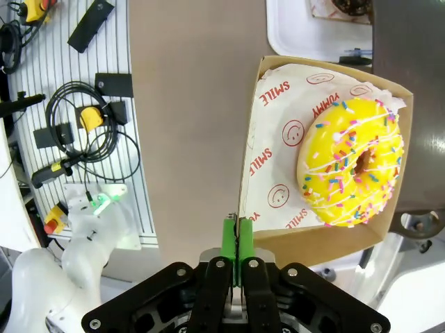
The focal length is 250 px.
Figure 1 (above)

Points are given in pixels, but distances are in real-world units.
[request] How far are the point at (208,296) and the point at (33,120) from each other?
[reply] About 81.2 cm, straight-line.
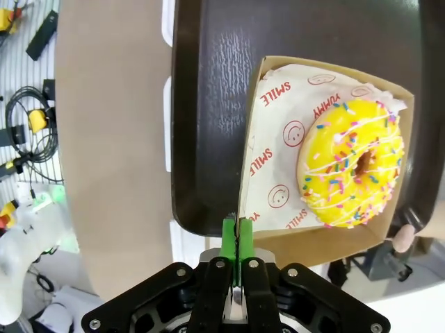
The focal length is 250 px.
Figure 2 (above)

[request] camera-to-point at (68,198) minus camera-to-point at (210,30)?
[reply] The point at (68,198) is 12.7 cm farther back.
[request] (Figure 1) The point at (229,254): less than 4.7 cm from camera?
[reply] nope
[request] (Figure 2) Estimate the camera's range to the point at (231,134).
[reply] Its depth is about 41.2 cm.
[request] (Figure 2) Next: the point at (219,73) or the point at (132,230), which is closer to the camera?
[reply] The point at (219,73) is closest.
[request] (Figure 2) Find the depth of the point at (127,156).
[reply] It's about 46.3 cm away.
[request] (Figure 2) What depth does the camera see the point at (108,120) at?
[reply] About 44.4 cm from the camera.
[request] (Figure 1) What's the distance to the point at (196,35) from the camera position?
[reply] Depth: 40.3 cm.
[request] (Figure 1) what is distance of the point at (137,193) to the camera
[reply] Looks like 69.5 cm.
